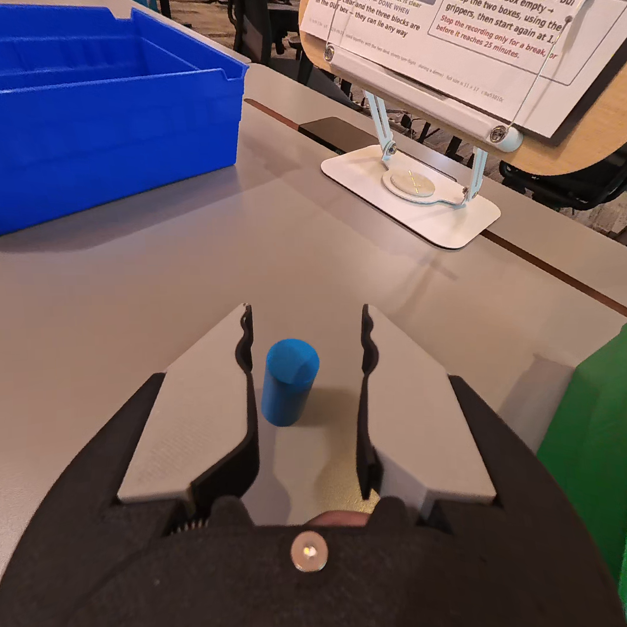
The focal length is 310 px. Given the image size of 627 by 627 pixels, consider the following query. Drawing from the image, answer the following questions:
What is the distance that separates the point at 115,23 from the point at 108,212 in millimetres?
270

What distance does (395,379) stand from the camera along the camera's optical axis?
9.0 centimetres

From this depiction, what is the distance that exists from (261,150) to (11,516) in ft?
1.52

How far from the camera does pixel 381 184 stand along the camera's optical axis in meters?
0.45

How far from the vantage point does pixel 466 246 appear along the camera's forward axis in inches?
15.30

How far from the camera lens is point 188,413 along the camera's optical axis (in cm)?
7.7

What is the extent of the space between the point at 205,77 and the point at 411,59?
0.634 ft

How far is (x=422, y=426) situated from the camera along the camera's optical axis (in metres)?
0.07

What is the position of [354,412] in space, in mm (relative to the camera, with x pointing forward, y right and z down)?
(220, 29, 73)

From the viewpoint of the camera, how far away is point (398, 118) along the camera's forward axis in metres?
2.98

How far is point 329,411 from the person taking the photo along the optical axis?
21.7 centimetres

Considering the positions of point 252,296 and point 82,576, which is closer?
point 82,576

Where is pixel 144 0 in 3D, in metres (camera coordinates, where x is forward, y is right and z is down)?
(3.420, -1.724, -3.154)

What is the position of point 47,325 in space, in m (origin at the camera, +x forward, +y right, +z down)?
(0.223, -0.192, 0.010)

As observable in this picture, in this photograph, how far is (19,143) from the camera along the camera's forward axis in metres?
0.24

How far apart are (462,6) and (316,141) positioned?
0.936ft

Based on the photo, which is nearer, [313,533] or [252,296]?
[313,533]

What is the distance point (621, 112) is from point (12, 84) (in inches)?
22.66

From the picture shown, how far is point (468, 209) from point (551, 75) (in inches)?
7.75

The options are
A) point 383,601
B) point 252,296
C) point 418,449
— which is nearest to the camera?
point 383,601

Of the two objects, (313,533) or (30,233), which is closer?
(313,533)

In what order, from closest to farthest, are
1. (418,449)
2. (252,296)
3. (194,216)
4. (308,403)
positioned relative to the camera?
(418,449)
(308,403)
(252,296)
(194,216)

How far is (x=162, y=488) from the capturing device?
0.194 ft
